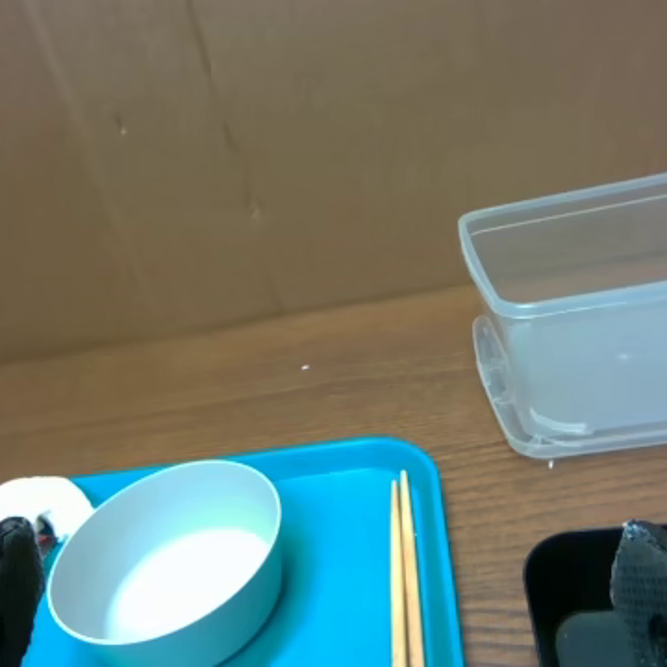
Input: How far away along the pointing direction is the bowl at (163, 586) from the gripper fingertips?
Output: 17.5cm.
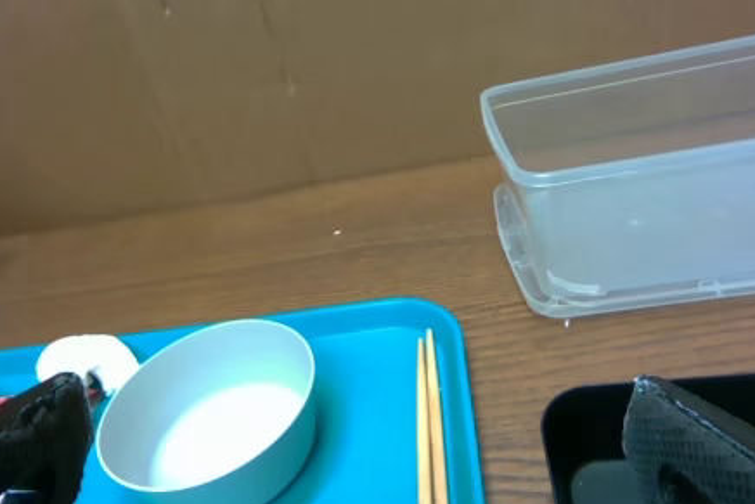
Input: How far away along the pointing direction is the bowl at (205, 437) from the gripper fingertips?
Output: 17.5cm.
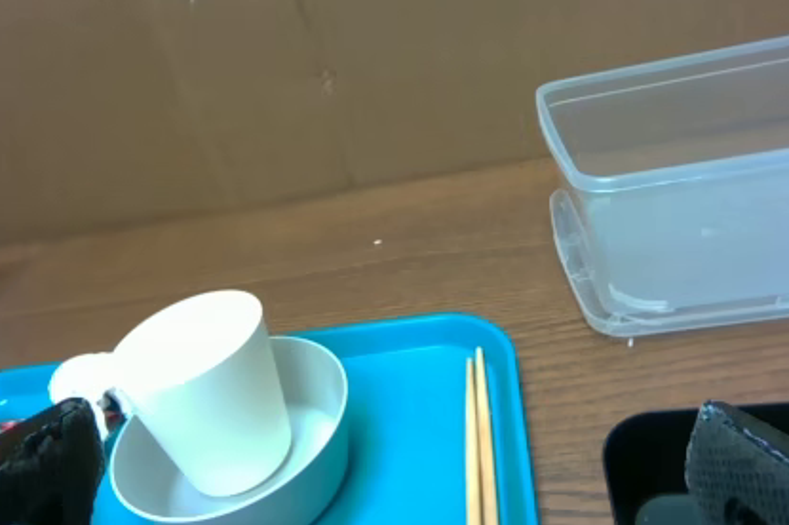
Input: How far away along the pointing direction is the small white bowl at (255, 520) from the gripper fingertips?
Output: 11.5cm.
